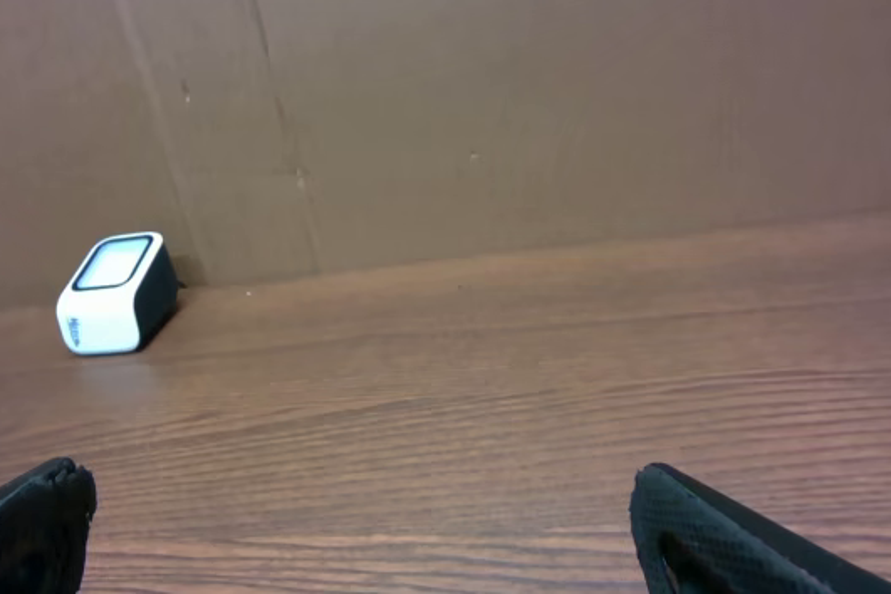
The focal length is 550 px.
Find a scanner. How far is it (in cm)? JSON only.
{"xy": [114, 292], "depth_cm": 54.1}
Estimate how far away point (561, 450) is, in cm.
33.9
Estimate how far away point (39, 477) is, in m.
0.080
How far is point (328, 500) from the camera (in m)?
0.335
